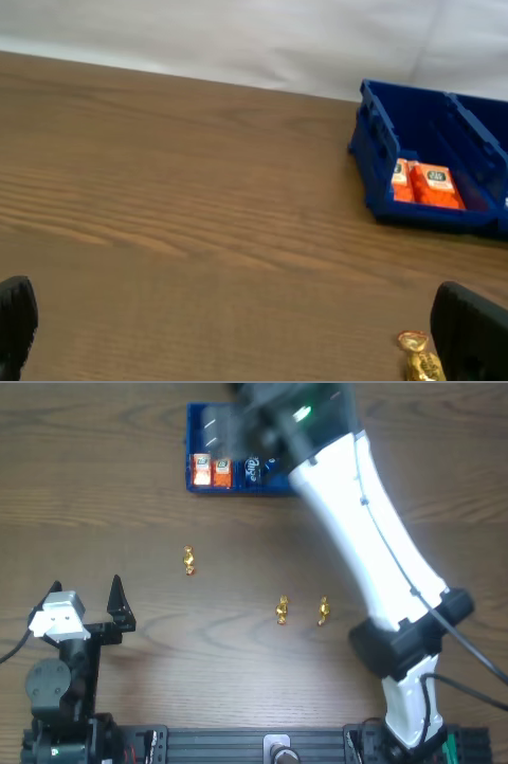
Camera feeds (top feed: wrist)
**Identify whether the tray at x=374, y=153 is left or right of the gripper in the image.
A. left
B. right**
B. right

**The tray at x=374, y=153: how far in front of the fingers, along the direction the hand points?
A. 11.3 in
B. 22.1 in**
A. 11.3 in

